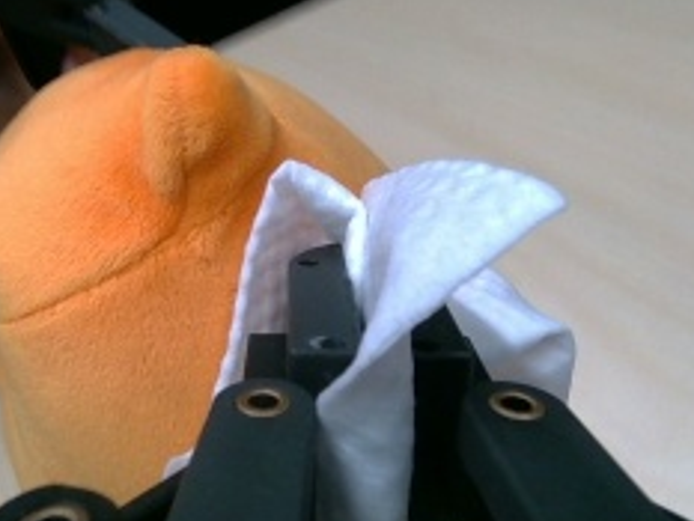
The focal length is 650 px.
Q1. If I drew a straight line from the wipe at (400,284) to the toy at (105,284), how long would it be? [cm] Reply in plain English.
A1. The vector from the wipe at (400,284) to the toy at (105,284) has a length of 6.8 cm.

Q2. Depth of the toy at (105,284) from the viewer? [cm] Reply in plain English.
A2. Measured from the camera, the toy at (105,284) is 12.3 cm away.

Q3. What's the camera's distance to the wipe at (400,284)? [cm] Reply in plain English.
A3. The camera sees the wipe at (400,284) at a depth of 8.1 cm.

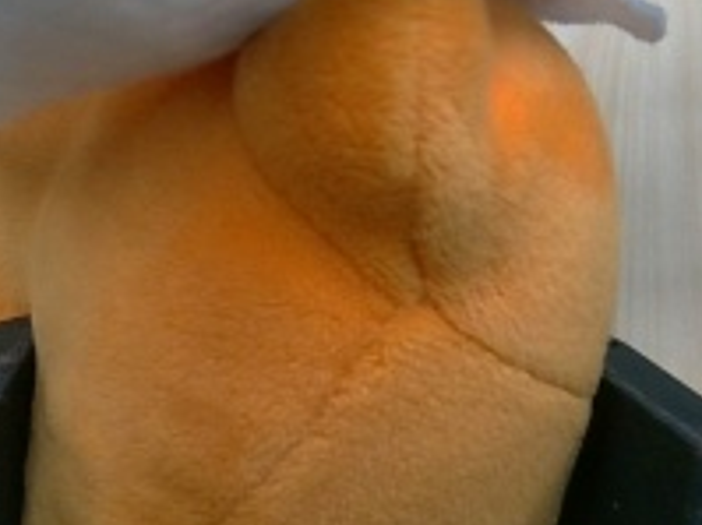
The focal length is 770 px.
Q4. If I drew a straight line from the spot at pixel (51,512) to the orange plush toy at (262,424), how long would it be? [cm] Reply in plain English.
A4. The vector from the spot at pixel (51,512) to the orange plush toy at (262,424) has a length of 2.6 cm.

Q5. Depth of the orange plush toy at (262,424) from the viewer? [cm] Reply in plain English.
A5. Measured from the camera, the orange plush toy at (262,424) is 6.5 cm away.

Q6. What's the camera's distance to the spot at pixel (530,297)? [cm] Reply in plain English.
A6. The camera sees the spot at pixel (530,297) at a depth of 7.1 cm.

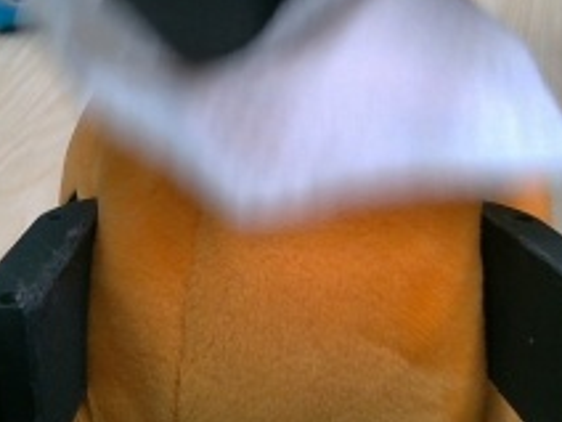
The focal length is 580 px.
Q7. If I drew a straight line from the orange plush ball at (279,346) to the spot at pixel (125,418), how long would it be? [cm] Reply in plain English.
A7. The vector from the orange plush ball at (279,346) to the spot at pixel (125,418) has a length of 2.3 cm.

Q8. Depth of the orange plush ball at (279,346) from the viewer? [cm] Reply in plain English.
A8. Measured from the camera, the orange plush ball at (279,346) is 7.1 cm away.

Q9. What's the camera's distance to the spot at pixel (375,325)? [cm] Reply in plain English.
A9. The camera sees the spot at pixel (375,325) at a depth of 7.4 cm.

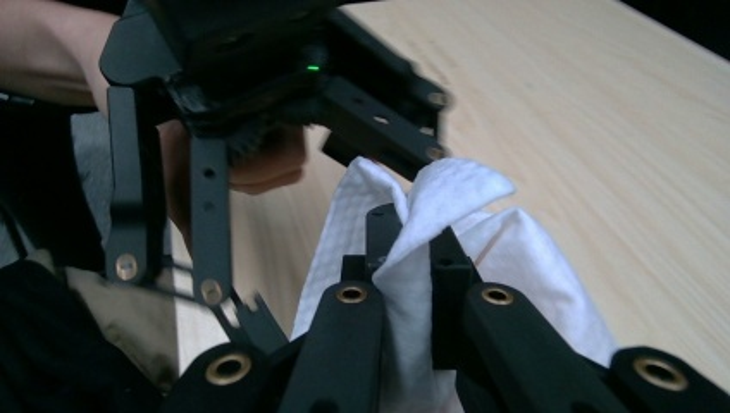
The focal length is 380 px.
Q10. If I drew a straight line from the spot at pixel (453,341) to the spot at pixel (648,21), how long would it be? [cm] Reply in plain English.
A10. The vector from the spot at pixel (453,341) to the spot at pixel (648,21) has a length of 60.3 cm.

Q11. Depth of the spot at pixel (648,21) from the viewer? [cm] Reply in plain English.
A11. Measured from the camera, the spot at pixel (648,21) is 48.6 cm away.

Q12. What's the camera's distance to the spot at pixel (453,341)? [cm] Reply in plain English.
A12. The camera sees the spot at pixel (453,341) at a depth of 7.7 cm.

